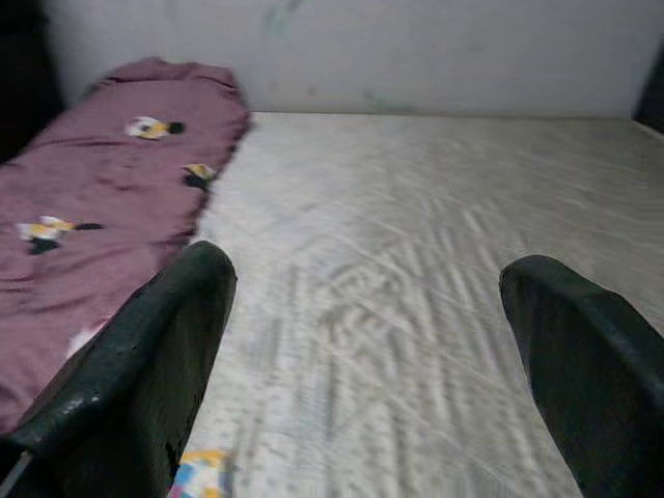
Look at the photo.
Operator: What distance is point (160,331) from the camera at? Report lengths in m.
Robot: 0.065 metres
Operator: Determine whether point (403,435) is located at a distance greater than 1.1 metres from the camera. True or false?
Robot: false
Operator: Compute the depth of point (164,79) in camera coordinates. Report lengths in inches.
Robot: 47.8 inches
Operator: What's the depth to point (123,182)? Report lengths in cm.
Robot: 84.5 centimetres
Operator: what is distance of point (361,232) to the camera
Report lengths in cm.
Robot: 75.1 centimetres
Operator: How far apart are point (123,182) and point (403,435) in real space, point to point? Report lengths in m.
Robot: 0.714 metres
